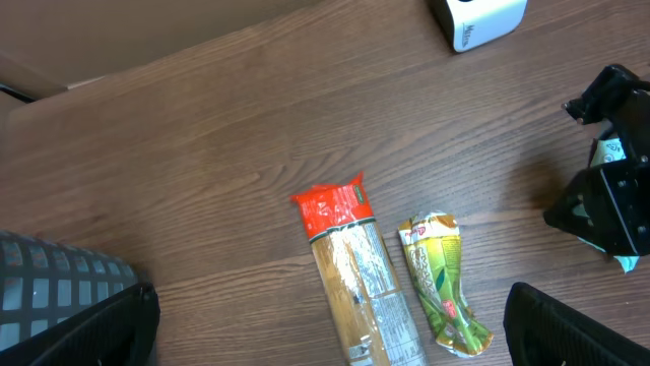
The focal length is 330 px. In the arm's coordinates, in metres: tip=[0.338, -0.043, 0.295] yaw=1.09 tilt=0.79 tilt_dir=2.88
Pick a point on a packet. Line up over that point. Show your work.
Packet: at (430, 233)
Going straight down, the gripper lands at: (379, 293)
Gap right in the picture ~ 0.054 m
Gap up in the picture ~ 0.058 m
Picture right, in the arm's axes = (cos(yaw), sin(yaw)) = (cos(1.09), sin(1.09)) = (0.462, 0.887)
Picture up, in the arm's axes = (-sin(yaw), cos(yaw)) = (-0.887, 0.462)
Move = gap right * picture right + gap up * picture up = 0.054 * (0.462, 0.887) + 0.058 * (-0.887, 0.462) = (-0.026, 0.075) m
New position = tip + move = (0.338, -0.043) + (-0.026, 0.075) = (0.312, 0.032) m
Distance to move = sqrt((-0.026)**2 + 0.075**2) = 0.079 m
Already lined up (within 0.02 m)? 0.079 >= 0.02, so no
